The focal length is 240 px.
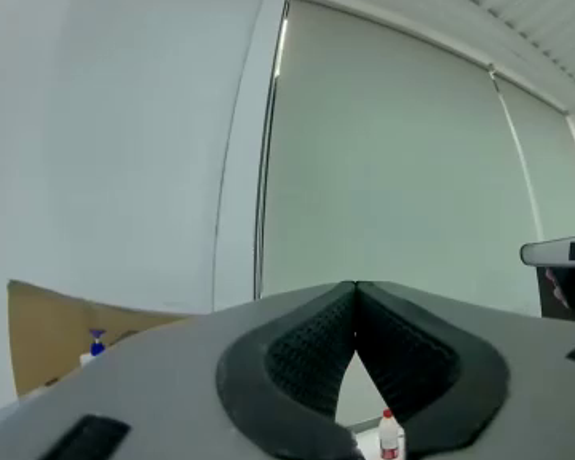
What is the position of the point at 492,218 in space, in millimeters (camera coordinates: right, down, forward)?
(1120, -2, 1049)

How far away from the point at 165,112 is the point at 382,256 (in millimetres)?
915

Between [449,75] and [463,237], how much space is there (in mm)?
1080

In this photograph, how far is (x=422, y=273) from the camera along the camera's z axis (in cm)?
94.7

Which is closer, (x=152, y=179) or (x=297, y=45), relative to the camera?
(x=152, y=179)

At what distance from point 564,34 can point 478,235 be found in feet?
7.396

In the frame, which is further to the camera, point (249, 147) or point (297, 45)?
point (297, 45)

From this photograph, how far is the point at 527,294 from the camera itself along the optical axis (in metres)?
1.047

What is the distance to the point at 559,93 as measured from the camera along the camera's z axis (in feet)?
4.060

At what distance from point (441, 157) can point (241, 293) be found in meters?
1.098

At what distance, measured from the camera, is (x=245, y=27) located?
73.0 cm

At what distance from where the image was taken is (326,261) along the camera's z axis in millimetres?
896

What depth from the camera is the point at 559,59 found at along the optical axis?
3.386 ft

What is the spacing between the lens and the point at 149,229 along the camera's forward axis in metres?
0.650

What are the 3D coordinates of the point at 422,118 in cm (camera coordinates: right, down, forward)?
(69.6, -56.4, 103.0)

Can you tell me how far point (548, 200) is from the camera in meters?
1.180

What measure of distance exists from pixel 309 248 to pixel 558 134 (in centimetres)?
280.6

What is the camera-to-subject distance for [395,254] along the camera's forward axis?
937mm

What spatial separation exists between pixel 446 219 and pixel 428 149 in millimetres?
371

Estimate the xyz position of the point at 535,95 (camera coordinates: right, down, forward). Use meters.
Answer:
(2.421, -1.208, 1.308)

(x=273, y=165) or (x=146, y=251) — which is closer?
(x=146, y=251)
